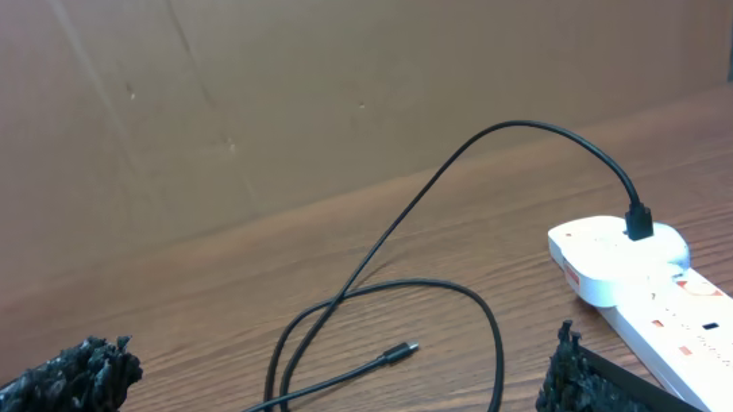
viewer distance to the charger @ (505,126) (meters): 0.589
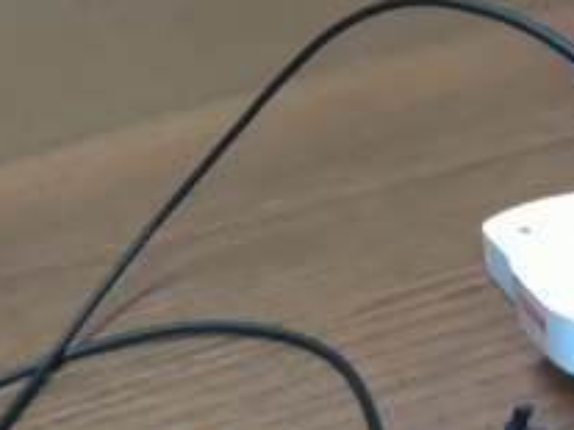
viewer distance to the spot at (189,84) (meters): 0.633
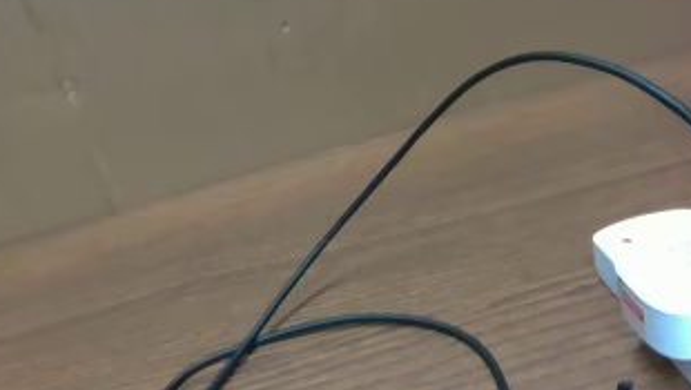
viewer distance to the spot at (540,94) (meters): 0.628
